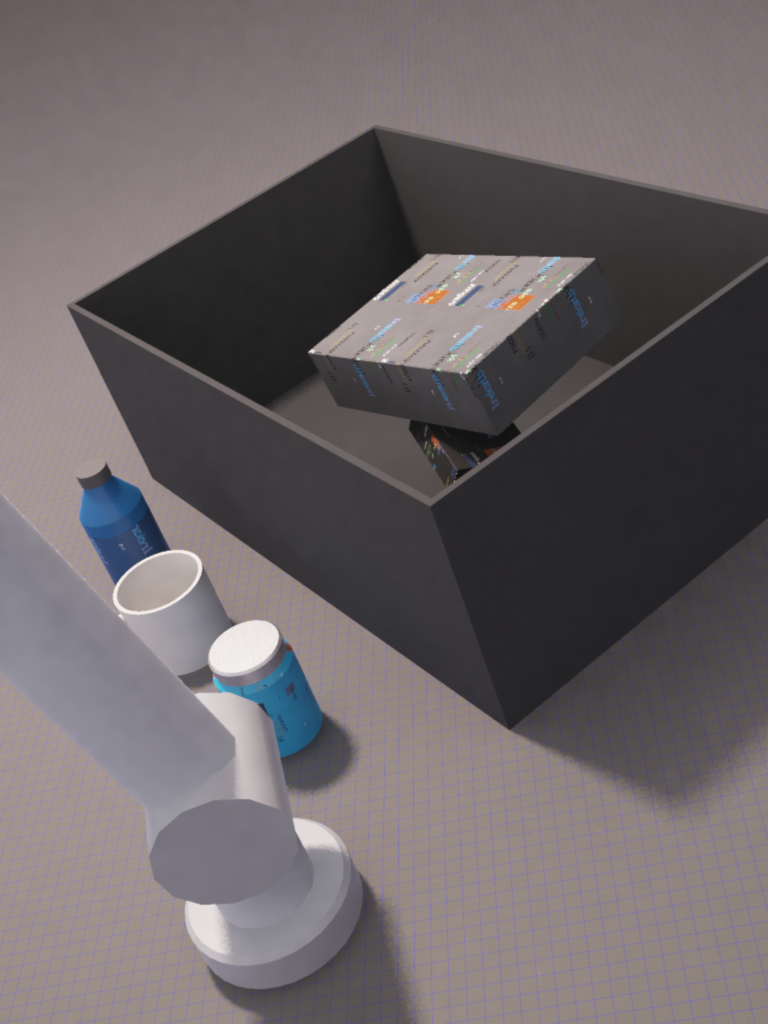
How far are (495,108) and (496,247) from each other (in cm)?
68.1

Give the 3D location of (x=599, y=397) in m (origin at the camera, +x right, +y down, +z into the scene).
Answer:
(0.152, -0.081, 0.964)

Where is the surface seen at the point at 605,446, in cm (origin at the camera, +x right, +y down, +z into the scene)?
(16.0, -4.7, 98.5)

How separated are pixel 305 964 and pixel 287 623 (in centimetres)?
37.2

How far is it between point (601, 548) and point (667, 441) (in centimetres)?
9.5

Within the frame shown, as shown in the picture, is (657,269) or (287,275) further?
(287,275)

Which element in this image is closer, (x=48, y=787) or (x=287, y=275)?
(x=48, y=787)

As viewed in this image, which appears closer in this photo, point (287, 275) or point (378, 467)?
point (378, 467)

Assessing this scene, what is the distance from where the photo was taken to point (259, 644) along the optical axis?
3.416ft

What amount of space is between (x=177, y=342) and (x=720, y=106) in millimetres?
831

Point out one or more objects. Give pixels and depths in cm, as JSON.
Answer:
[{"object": "mug", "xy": [179, 620], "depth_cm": 116.6}, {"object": "jar", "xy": [267, 680], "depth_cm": 103.2}]

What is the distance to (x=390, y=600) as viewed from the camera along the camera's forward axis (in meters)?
1.078

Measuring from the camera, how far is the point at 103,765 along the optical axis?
2.688 ft

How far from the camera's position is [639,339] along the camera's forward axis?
131.2cm

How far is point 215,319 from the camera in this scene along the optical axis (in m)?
1.448

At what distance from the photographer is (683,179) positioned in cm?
165.8

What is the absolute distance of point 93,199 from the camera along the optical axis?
2.232 metres

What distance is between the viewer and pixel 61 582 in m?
0.754
